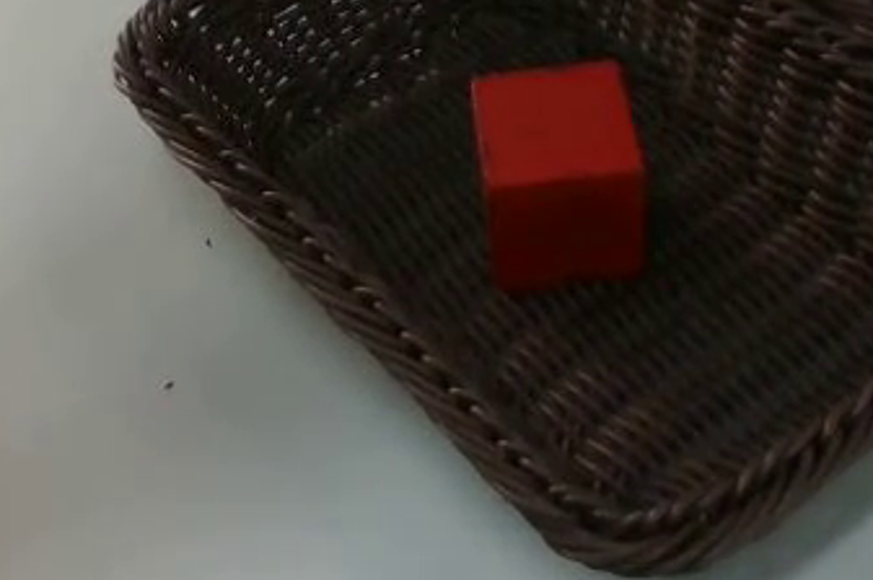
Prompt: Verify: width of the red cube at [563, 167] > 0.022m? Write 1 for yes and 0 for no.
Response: 1

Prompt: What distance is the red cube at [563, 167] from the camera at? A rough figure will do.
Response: Roughly 0.48m

